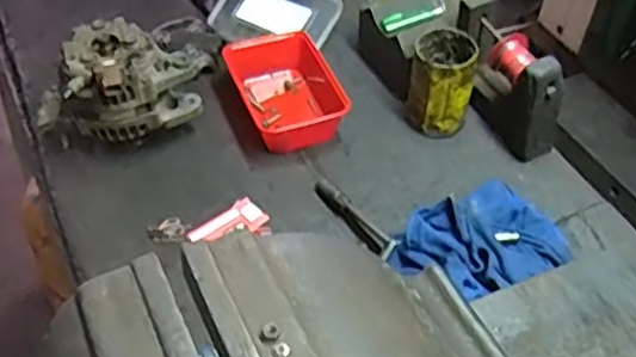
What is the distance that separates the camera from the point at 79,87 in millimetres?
801

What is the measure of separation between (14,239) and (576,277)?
1.615m

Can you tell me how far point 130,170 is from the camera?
35.56 inches

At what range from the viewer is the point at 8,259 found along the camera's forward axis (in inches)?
72.27

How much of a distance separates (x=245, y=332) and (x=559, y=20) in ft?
4.054

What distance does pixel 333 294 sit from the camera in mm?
456

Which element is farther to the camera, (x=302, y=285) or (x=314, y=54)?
(x=314, y=54)

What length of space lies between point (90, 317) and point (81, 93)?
439 millimetres

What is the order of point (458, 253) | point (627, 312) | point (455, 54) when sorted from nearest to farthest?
point (627, 312) → point (458, 253) → point (455, 54)

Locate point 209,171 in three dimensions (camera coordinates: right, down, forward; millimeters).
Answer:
(-131, -9, 902)

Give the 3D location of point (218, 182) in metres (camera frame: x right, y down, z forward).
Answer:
(-0.119, 0.004, 0.893)

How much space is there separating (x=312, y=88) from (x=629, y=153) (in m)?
0.528

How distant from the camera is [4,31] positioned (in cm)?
110.2

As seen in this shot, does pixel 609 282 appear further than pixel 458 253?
No

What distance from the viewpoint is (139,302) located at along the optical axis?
43.3cm

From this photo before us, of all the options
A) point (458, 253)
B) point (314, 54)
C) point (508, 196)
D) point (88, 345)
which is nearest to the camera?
point (88, 345)

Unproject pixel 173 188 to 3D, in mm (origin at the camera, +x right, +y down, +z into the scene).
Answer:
(-172, 11, 891)

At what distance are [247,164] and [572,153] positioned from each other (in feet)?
1.730

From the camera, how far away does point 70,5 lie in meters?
1.131

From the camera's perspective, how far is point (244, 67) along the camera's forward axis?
97.9 centimetres

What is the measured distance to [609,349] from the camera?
0.554m

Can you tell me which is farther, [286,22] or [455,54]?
[286,22]

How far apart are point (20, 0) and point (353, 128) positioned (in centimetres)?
57.0
